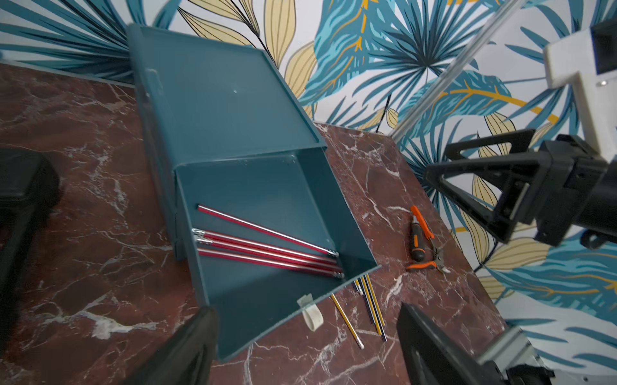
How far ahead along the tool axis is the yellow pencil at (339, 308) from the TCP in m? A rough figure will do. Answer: 0.22 meters
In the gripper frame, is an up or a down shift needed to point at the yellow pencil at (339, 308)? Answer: down
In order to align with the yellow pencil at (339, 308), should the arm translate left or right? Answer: right
